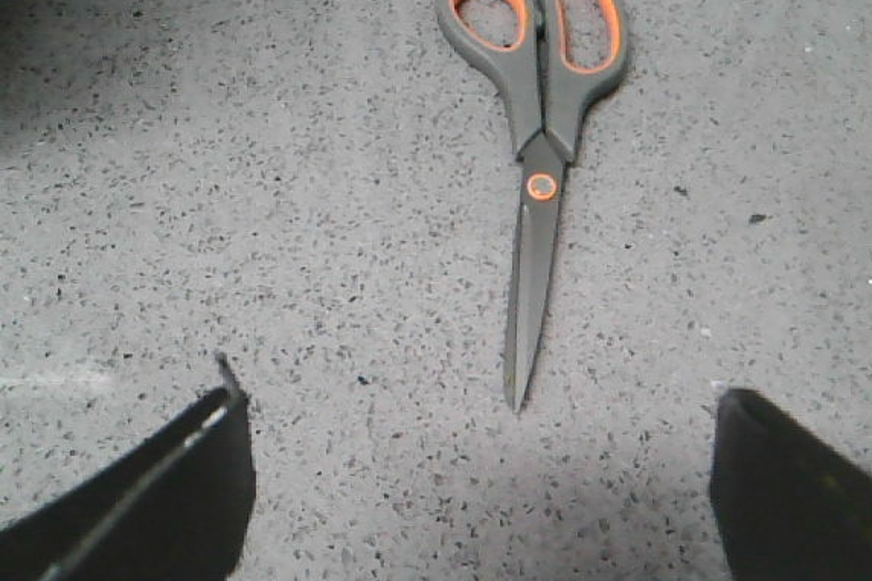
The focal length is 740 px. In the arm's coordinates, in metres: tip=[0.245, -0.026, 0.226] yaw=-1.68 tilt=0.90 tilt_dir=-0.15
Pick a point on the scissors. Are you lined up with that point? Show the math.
Scissors: at (546, 102)
Spot straight below the gripper: (483, 550)
Gap right in the image ~ 0.028 m
Gap up in the image ~ 0.158 m
Image right, in the arm's axes = (cos(yaw), sin(yaw)) = (cos(-1.68), sin(-1.68)) = (-0.109, -0.994)
Image up, in the arm's axes = (-sin(yaw), cos(yaw)) = (0.994, -0.109)
Move = gap right * image right + gap up * image up = 0.028 * (-0.109, -0.994) + 0.158 * (0.994, -0.109) = (0.154, -0.045) m
Target = tip + move = (0.245, -0.026) + (0.154, -0.045) = (0.399, -0.071) m
Distance to move = sqrt(0.154**2 + (-0.045)**2) = 0.160 m
Lined up (within 0.02 m)? 0.160 >= 0.02, so no
